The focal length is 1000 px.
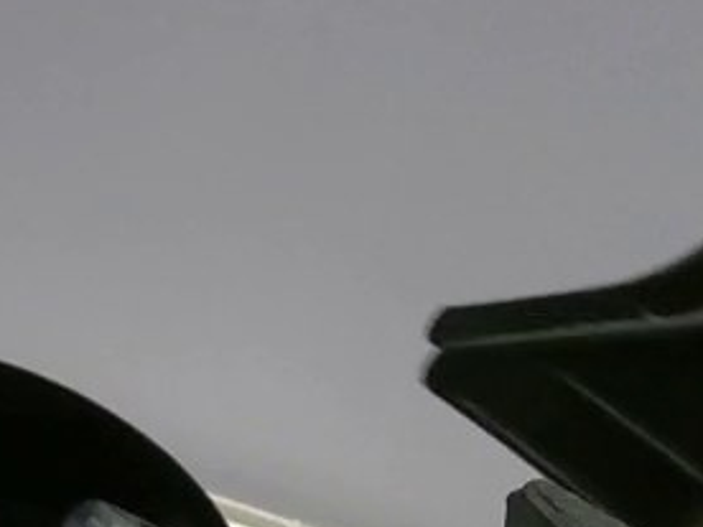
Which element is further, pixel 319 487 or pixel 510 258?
pixel 319 487

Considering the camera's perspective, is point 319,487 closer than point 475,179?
No

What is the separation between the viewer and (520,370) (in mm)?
266

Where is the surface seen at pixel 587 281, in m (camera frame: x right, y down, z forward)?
(0.195, 0.017, 0.851)

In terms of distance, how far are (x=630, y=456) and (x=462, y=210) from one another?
546mm

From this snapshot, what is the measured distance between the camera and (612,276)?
2.804 ft

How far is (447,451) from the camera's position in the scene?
0.90m

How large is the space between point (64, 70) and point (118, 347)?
224 mm

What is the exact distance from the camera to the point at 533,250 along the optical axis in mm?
829

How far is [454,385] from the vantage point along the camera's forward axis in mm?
270

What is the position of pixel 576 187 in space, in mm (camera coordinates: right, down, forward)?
(175, -57, 812)

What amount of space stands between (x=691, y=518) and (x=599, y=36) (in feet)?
1.83

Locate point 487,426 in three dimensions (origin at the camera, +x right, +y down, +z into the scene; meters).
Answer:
(0.037, 0.044, 0.270)

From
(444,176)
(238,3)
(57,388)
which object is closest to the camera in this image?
(57,388)

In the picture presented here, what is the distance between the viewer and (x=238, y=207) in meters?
0.76

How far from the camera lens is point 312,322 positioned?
0.82 metres

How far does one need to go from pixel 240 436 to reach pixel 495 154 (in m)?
0.32

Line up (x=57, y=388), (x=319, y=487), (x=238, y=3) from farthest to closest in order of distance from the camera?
(x=319, y=487)
(x=238, y=3)
(x=57, y=388)

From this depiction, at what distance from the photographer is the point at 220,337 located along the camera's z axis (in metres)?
0.81

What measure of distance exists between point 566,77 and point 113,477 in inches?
19.61

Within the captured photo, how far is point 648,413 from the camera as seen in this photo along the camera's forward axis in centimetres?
26.0

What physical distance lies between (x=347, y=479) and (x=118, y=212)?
0.33 metres

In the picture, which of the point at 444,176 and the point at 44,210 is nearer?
the point at 44,210
